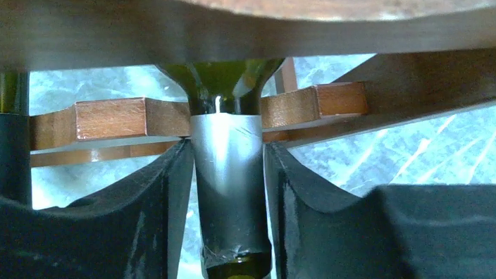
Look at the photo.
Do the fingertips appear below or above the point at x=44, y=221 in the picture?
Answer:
above
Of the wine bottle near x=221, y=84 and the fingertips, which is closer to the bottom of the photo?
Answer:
the fingertips
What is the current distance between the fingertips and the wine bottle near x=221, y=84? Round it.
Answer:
0.04 metres
